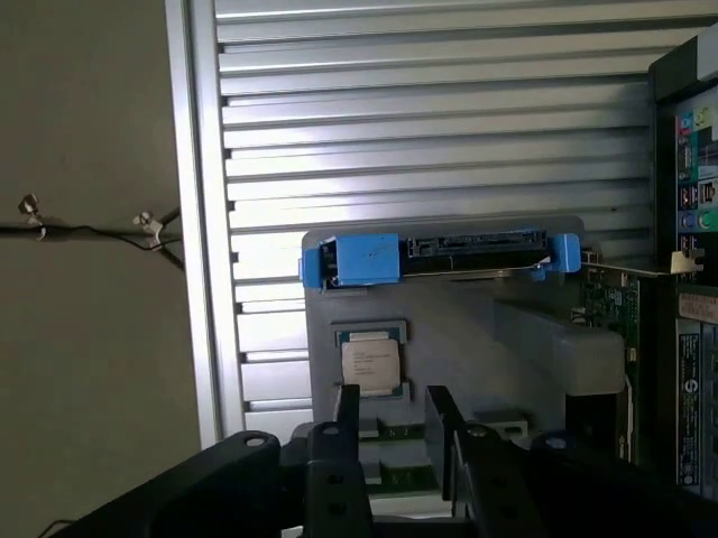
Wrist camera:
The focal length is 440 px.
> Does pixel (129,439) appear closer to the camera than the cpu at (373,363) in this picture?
no
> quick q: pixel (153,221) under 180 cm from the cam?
yes
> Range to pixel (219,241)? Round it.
approx. 33 cm
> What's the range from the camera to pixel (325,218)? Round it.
approx. 33 cm
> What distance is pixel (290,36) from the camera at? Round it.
approx. 33 cm
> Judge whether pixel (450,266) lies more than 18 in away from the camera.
no
